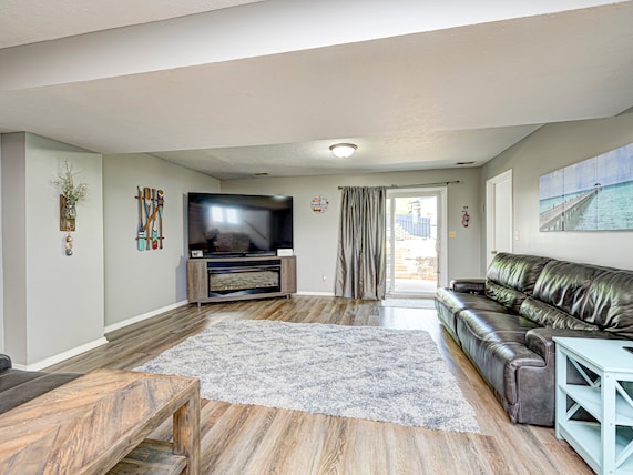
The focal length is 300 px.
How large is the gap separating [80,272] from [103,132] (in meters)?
1.52

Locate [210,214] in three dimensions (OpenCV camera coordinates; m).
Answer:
(-1.86, -0.40, 5.19)

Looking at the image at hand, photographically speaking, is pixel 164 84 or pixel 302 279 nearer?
pixel 164 84

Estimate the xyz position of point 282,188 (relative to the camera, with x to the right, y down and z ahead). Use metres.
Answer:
(-0.70, -1.01, 6.09)

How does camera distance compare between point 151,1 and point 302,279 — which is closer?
point 151,1

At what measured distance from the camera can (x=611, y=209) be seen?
7.17ft

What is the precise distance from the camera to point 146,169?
4.32m

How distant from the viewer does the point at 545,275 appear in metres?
2.64

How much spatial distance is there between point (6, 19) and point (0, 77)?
482 mm

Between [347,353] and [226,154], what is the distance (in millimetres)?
3135

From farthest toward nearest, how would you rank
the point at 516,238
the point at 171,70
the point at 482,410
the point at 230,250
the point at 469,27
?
the point at 230,250, the point at 516,238, the point at 482,410, the point at 171,70, the point at 469,27

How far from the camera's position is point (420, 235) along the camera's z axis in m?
5.64

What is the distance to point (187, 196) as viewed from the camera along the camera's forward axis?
5162 millimetres

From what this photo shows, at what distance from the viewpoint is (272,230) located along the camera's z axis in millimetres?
5677

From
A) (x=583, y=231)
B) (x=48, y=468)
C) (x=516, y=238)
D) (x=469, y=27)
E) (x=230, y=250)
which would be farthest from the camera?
(x=230, y=250)

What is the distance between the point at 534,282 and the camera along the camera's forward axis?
9.27 ft

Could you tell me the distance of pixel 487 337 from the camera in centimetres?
224

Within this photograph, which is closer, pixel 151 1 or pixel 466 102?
pixel 151 1

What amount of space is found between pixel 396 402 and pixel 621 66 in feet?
7.91

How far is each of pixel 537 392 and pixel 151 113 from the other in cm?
324

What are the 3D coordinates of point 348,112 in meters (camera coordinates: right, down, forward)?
(0.24, -0.94, 2.23)

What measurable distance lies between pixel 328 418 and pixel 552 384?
1.39 m

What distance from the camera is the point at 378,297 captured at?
5.49 m
